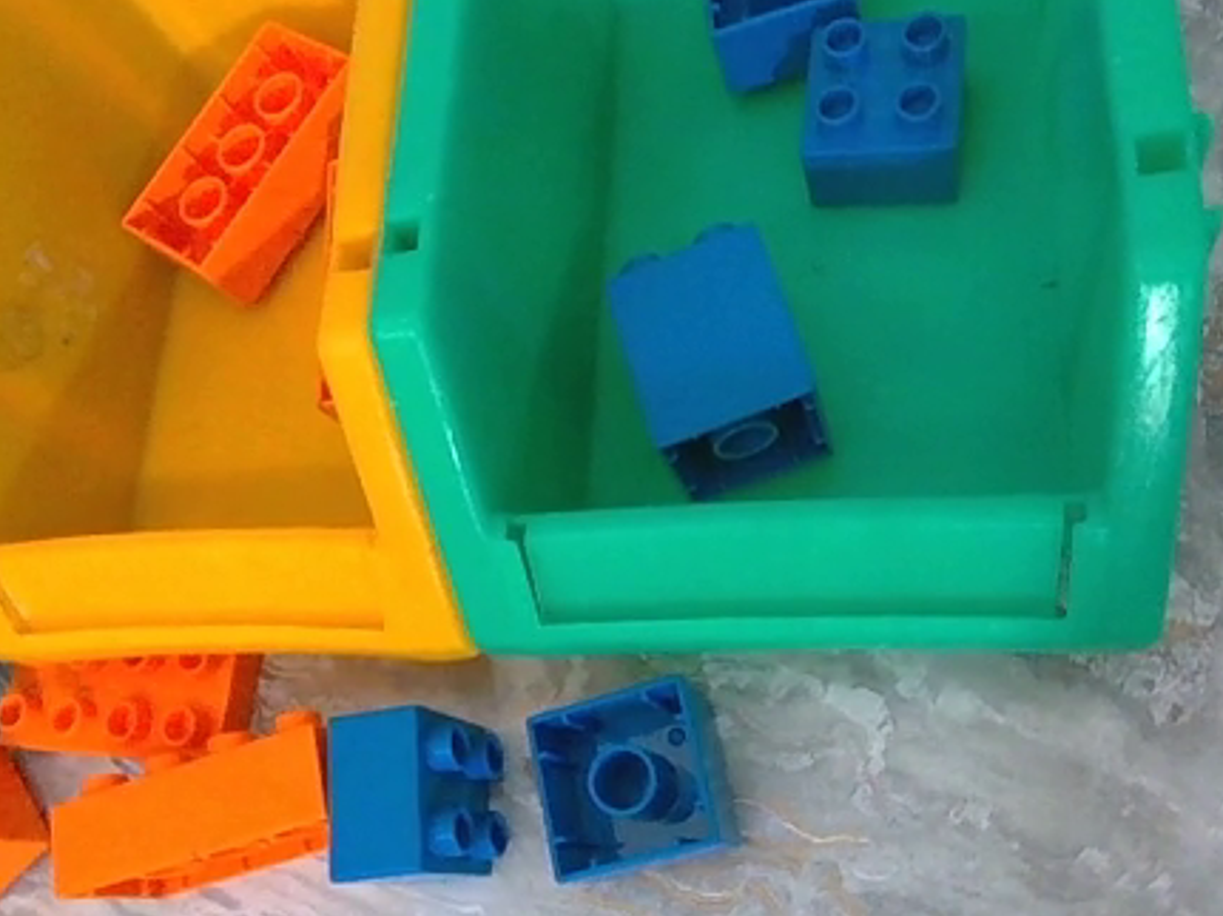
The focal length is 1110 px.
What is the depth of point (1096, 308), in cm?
17.2
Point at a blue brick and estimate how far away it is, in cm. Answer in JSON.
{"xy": [888, 81], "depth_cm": 22.6}
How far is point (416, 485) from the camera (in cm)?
19.1
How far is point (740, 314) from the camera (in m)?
0.205
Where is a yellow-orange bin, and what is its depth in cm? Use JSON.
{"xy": [98, 456], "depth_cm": 26.6}
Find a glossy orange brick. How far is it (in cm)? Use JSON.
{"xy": [237, 194], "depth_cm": 27.1}
